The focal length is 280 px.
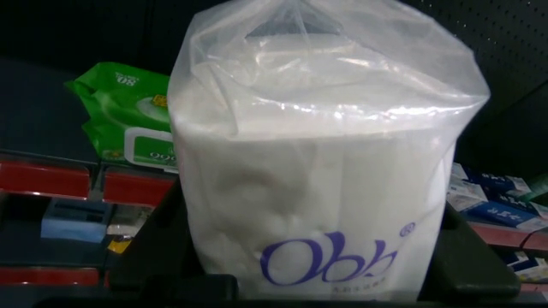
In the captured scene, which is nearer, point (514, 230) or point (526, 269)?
point (514, 230)

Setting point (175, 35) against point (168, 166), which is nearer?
point (168, 166)

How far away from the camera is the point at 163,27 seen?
467 millimetres

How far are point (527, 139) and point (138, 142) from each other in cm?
93.5

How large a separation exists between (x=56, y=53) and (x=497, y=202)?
0.796 metres

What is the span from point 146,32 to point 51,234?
48.2 centimetres

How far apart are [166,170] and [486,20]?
62.7cm

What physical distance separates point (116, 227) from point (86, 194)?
362 millimetres

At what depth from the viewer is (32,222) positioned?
60.8 centimetres

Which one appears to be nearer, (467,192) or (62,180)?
(62,180)

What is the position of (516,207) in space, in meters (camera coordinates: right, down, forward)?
(0.498, 0.105, 0.569)

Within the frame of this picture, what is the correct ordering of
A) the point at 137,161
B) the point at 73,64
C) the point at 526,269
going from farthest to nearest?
the point at 526,269, the point at 73,64, the point at 137,161

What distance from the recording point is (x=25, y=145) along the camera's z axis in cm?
30.4

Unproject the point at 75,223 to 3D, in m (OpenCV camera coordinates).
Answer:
(-0.425, 0.148, 0.610)

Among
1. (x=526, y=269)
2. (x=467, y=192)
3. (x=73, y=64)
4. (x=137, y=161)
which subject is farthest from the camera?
(x=526, y=269)

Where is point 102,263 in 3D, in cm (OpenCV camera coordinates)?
(-37.9, 24.1, 62.9)

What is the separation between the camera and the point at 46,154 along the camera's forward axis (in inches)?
12.09

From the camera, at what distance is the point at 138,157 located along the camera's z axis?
1.004ft

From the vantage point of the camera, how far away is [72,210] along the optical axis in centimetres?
61.8

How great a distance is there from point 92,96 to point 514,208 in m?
0.736

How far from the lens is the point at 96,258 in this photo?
0.627 m

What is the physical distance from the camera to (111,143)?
0.952ft

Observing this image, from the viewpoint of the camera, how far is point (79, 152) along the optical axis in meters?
0.322
